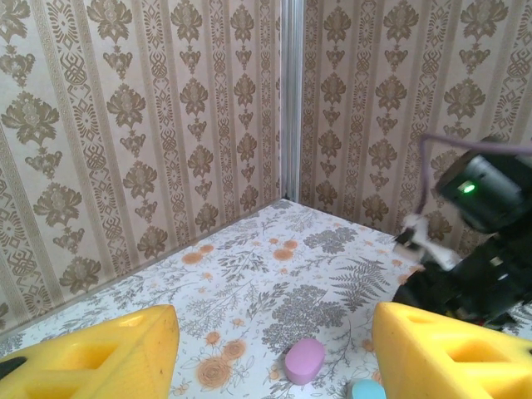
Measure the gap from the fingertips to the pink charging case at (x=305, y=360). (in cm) That's about 35.1 centimetres.
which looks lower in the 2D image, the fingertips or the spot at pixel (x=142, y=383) The spot at pixel (x=142, y=383) is lower in the 2D image.
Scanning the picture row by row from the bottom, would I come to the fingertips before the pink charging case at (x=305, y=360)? No.
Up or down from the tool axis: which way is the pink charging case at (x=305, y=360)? Move down.
